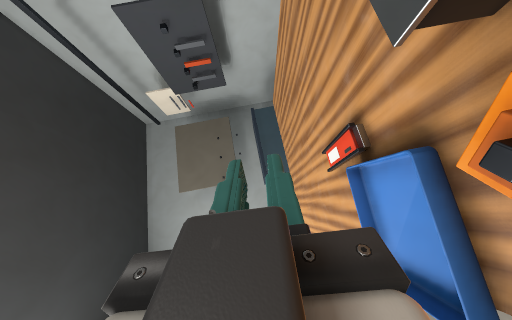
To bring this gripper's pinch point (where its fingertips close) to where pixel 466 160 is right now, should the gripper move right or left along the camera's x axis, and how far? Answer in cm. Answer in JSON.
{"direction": "right", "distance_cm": 19.9}

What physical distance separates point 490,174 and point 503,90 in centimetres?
6.5

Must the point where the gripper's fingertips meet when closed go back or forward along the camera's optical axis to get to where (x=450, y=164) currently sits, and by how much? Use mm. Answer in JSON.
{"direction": "forward", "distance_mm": 62}

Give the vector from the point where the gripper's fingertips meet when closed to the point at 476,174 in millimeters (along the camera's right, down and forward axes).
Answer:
(202, 4, 12)

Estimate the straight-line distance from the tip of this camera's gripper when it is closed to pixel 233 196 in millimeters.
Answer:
50

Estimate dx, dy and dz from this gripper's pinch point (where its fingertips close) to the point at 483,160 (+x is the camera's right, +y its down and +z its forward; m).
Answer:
(0.165, -0.009, -0.023)

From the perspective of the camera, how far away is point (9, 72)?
5.370 feet

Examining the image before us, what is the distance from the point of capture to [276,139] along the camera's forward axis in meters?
2.316

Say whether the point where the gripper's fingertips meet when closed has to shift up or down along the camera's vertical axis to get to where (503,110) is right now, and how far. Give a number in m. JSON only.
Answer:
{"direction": "up", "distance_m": 0.048}

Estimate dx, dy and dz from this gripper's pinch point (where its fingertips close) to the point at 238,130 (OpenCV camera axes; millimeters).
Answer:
(-338, -578, 3419)

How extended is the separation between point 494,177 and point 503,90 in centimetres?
6.7

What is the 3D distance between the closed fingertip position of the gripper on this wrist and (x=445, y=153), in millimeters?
237

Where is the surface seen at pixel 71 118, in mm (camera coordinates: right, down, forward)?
(-2125, -478, 2137)

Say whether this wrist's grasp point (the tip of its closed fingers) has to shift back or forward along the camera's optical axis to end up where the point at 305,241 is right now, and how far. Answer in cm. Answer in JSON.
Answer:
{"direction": "back", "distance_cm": 9.1}

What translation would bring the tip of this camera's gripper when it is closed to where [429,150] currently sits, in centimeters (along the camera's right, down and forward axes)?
(21.5, -2.1, 7.3)

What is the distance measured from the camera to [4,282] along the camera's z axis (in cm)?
136.6

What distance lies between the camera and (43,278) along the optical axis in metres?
1.600

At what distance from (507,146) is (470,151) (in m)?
0.060

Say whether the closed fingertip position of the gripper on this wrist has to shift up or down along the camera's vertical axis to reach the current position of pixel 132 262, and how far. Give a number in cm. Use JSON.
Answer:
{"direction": "down", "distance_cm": 3.1}

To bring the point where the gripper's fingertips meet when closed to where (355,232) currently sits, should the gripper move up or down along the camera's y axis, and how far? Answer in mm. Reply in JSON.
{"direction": "down", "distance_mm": 17}
